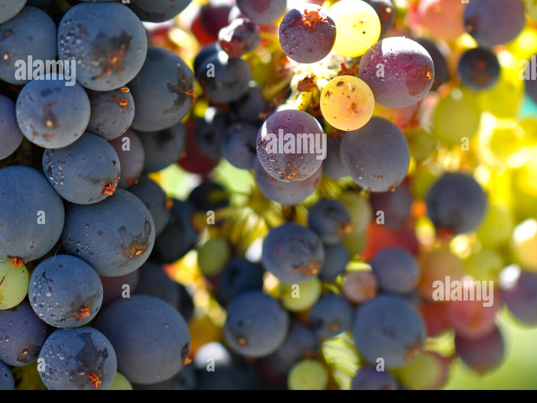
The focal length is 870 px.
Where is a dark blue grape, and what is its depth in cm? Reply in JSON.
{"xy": [18, 213], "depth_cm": 13.0}
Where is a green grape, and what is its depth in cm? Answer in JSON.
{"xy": [354, 26], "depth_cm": 13.9}
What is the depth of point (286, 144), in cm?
13.2
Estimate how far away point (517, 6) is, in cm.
16.2
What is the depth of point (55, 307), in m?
0.13
